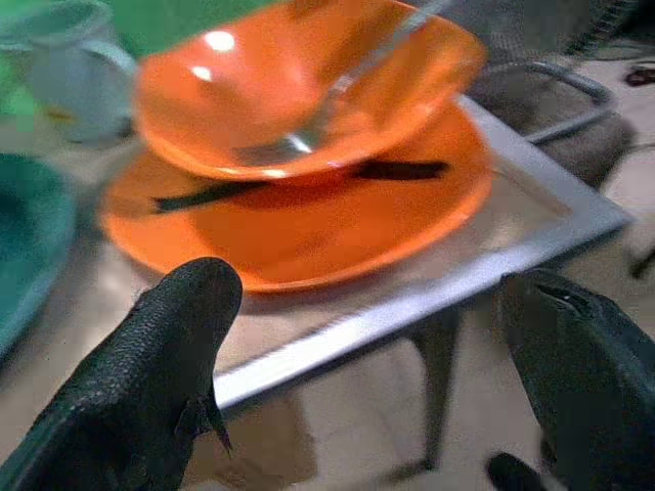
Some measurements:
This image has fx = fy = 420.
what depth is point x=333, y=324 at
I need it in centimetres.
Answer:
18.9 centimetres
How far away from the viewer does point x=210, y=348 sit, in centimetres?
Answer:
8.2 centimetres
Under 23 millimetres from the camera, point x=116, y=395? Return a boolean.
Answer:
false
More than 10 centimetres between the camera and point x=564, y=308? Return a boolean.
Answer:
false
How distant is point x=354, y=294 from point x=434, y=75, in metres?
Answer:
0.127 metres
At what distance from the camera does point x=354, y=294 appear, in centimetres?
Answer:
19.6 centimetres
